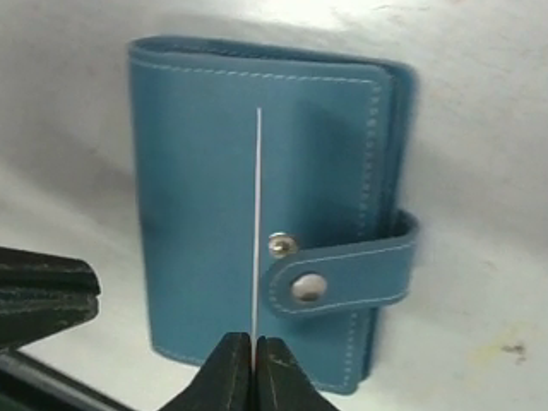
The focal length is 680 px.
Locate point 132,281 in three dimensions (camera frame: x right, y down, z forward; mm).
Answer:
(-51, 28, 242)

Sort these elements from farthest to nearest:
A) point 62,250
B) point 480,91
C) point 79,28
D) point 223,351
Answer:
point 62,250 → point 79,28 → point 480,91 → point 223,351

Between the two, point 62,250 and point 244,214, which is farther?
point 62,250

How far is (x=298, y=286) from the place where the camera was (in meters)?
0.175

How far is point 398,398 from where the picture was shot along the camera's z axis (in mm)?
225

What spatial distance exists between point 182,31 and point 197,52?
11 mm

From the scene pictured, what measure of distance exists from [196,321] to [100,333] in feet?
0.203

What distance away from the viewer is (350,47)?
18.1cm

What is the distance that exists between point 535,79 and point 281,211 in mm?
73

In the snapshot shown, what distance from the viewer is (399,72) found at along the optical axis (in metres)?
0.178

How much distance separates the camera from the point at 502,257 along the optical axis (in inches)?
7.54

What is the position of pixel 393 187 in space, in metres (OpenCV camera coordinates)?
(0.032, -0.005, 0.186)

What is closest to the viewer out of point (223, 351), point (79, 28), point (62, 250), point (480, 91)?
point (223, 351)

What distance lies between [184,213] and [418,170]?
6.9 cm

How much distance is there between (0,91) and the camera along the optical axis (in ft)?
0.736

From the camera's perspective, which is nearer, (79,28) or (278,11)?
(278,11)

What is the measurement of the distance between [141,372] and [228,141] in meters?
0.120

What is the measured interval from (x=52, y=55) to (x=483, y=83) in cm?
12.8

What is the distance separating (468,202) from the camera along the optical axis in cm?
18.8

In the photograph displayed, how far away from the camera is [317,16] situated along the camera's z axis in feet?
0.590

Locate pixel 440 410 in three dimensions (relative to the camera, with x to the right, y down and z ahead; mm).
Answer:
(56, 68, 221)

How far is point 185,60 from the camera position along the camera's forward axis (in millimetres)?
180

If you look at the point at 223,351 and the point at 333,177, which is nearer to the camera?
the point at 223,351
